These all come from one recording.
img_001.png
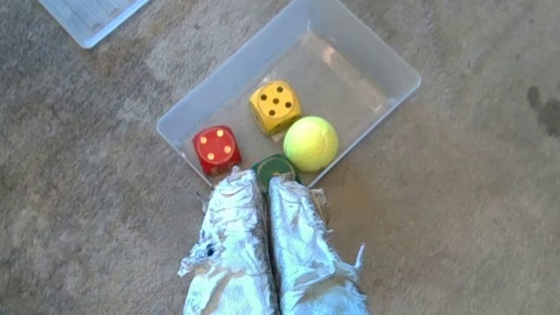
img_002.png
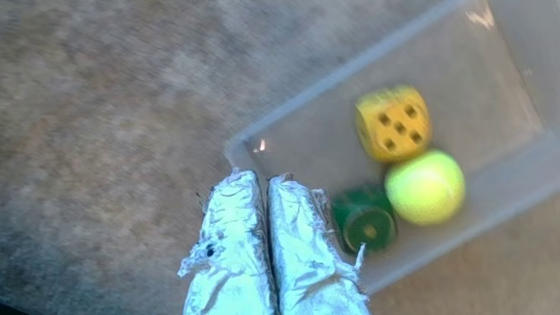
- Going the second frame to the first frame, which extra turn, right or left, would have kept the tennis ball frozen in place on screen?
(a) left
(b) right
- (a)
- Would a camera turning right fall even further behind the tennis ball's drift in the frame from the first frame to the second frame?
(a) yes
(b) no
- (b)
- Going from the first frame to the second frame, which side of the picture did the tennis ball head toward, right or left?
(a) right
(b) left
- (a)
